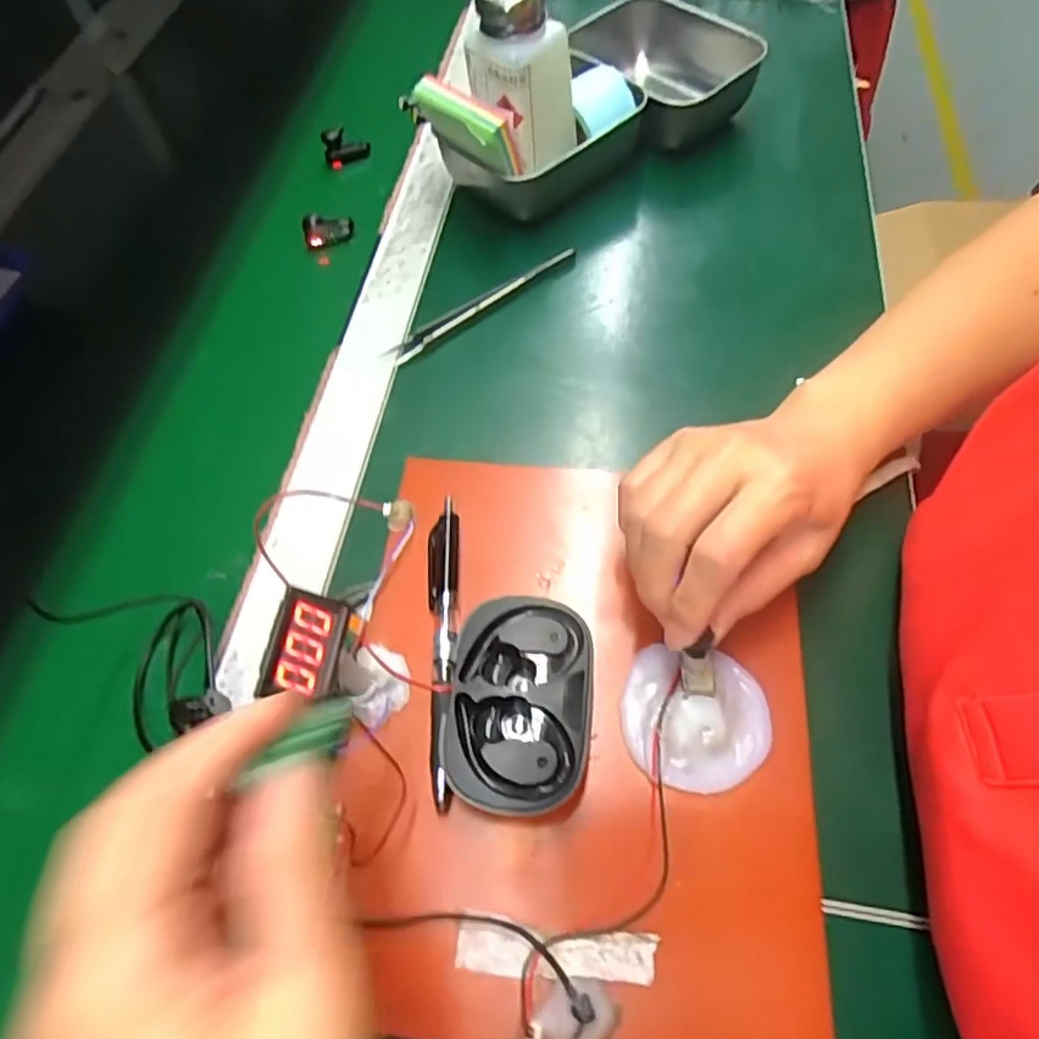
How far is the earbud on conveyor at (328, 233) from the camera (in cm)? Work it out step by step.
Opposite edges: (302, 230), (354, 230)
Real span ~ 3.7 cm
Span in pixels = 354 - 302 = 52 px
Focal length ~ 680 px
Distance = focal length * real span / span in pixels = 680 * 3.7 / 52 = 48.4 cm
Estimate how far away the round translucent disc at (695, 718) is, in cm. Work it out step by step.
Opposite edges: (711, 649), (711, 794)
Real span ~ 6.3 cm
Span in pixels = 794 - 649 = 145 px
Distance = focal length * real span / span in pixels = 680 * 6.3 / 145 = 29.5 cm
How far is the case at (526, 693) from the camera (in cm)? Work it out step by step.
Opposite edges: (516, 596), (516, 817)
Real span ~ 9.4 cm
Span in pixels = 817 - 596 = 221 px
Distance = focal length * real span / span in pixels = 680 * 9.4 / 221 = 28.9 cm
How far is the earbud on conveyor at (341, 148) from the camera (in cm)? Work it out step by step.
Opposite edges: (322, 144), (370, 145)
Real span ~ 3.8 cm
Span in pixels = sqrt((370 - 322)**2 + (145 - 144)**2) = 48 px
Distance = focal length * real span / span in pixels = 680 * 3.8 / 48 = 53.8 cm
